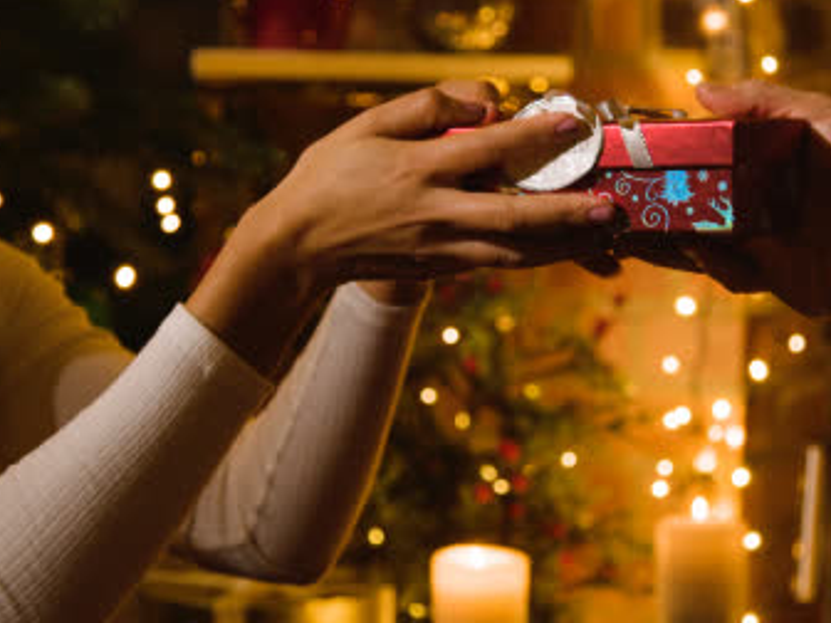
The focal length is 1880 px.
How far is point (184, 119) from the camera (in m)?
1.415
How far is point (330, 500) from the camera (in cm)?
113.3
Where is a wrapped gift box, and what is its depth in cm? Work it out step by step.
Location: (701, 174)
Edge pixels: (570, 189), (797, 174)
Span in pixels = sqrt((797 - 570)^2 + (189 - 174)^2) = 227 px
Physical span: about 11.5 cm
Distance = focal length * physical span / span in pixels = 1880 * 11.5 / 227 = 95.2 cm
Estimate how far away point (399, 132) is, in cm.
97.2
